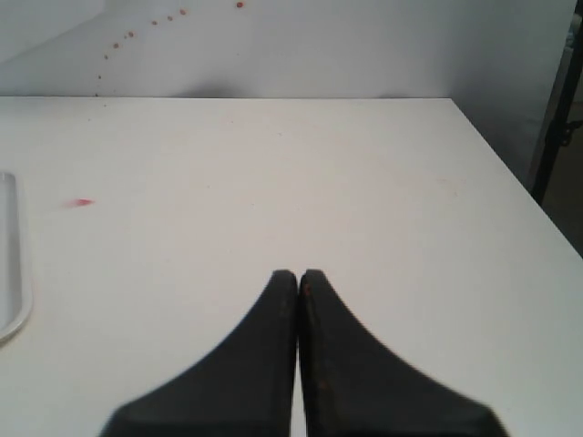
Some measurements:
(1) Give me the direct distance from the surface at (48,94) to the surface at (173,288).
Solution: 50.3 centimetres
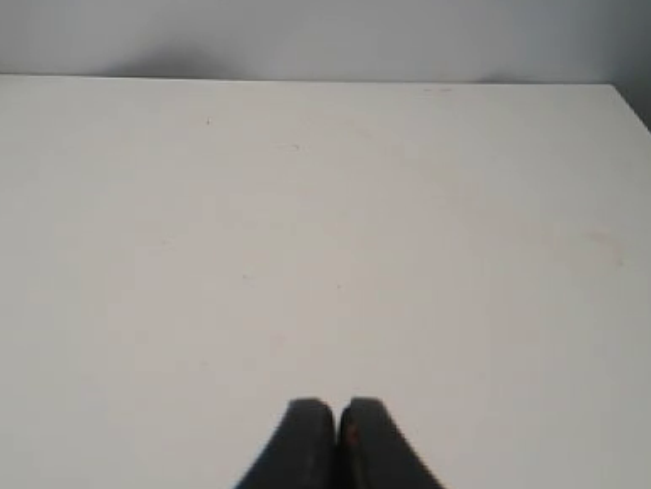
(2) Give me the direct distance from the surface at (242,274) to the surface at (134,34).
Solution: 32.6 centimetres
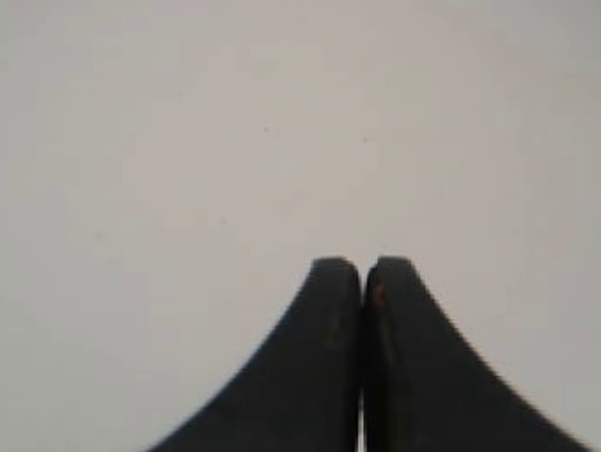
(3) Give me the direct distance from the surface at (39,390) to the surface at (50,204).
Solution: 11.0 centimetres
